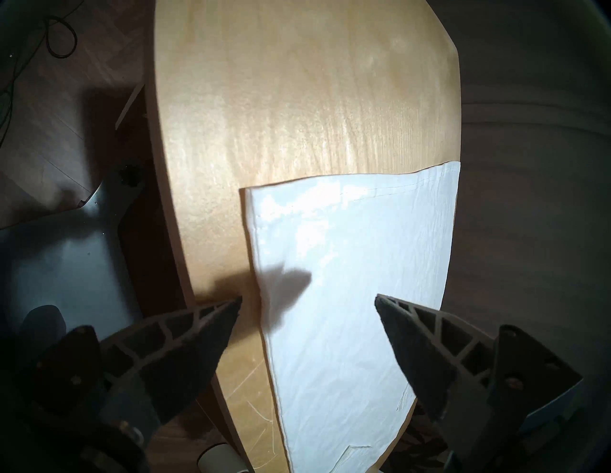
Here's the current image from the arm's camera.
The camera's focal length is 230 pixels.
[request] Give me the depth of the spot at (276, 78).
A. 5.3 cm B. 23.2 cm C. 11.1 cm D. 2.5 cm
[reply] C.
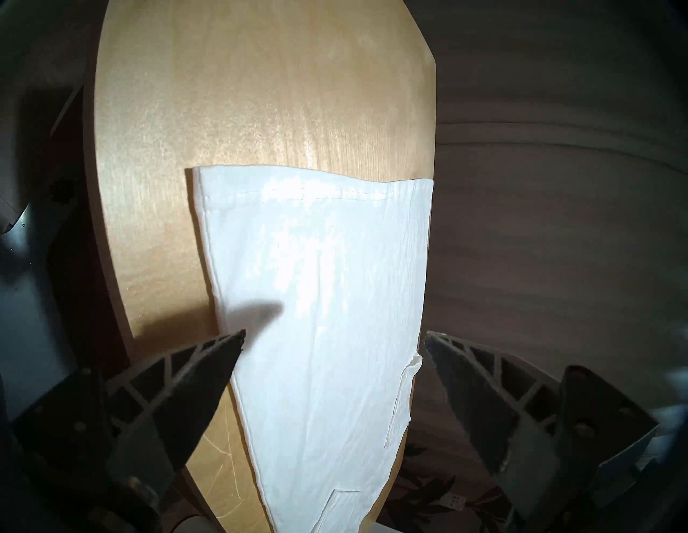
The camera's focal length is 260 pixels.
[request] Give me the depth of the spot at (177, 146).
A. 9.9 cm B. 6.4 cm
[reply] A.
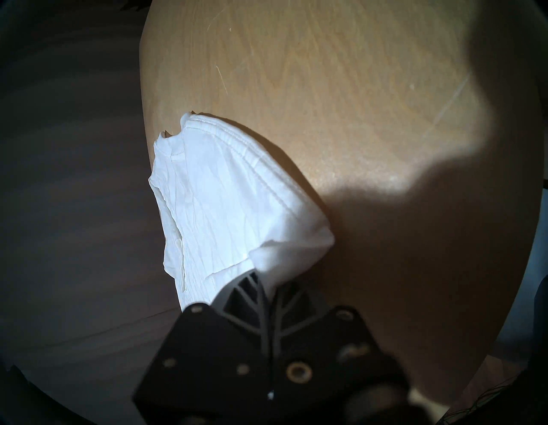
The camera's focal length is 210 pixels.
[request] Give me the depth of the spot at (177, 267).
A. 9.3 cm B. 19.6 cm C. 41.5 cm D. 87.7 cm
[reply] C.
